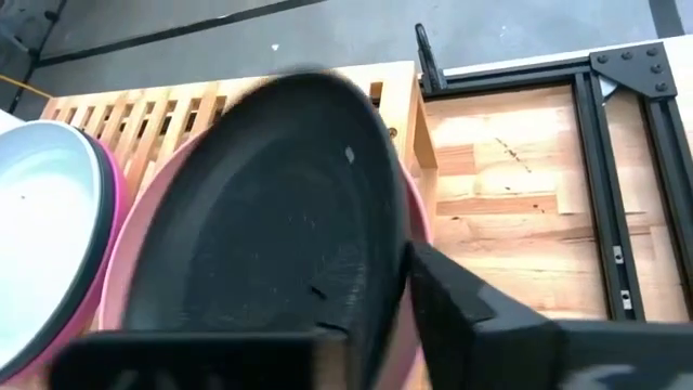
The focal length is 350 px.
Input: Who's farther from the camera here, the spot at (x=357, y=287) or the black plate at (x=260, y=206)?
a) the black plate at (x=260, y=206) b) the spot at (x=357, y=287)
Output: a
